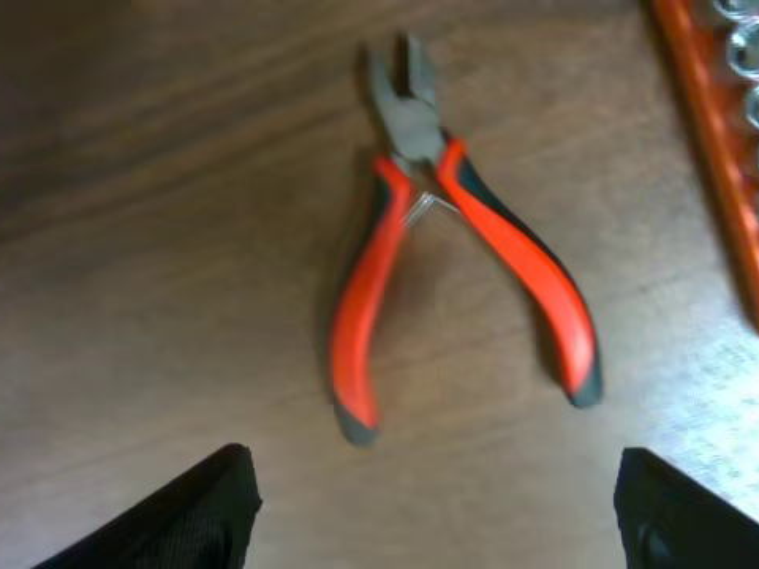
### Which one is closer to the fingertips here, the orange socket rail or the pliers?
The pliers.

